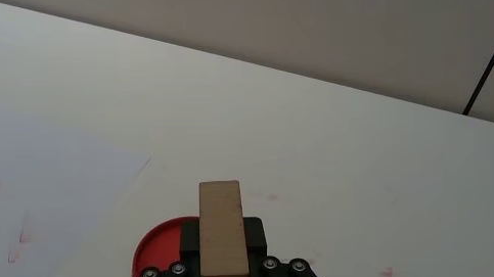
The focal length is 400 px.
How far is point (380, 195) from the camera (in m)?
0.29
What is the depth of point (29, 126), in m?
0.31
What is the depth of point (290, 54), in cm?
43.2
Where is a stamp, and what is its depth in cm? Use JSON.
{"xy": [222, 236], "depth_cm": 15.3}
